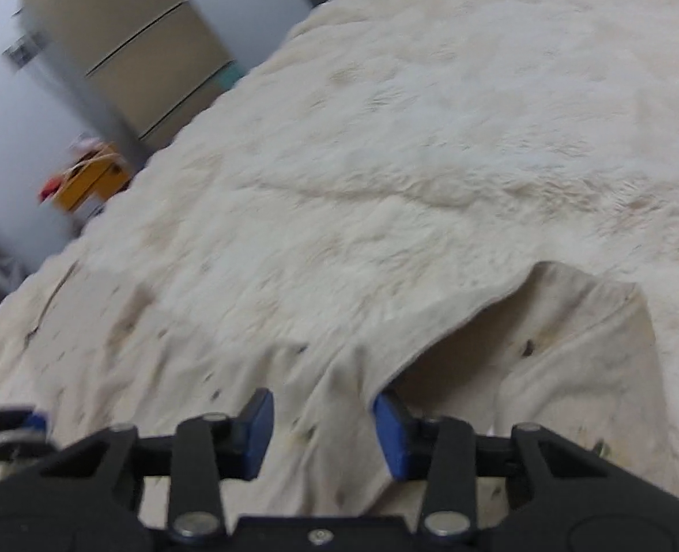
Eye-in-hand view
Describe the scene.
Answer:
A black gripper with blue pads is in front of a light, patterned cloth lying on a fluffy cream-colored cover. In the blurry background at the upper left are a beige unit that looks like a cabinet, a yellow-orange box-like object and a pale wall.
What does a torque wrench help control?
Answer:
It helps control how tightly a bolt or nut is fastened.
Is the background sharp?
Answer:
No, it's blurry.
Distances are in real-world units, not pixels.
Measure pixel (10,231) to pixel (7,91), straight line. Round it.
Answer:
52 centimetres
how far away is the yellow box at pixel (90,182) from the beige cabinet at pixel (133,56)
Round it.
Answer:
37 centimetres
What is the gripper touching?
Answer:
It seems to be touching the light patterned cloth with one of its blue-padded fingers, but the cloth isn't clearly gripped.
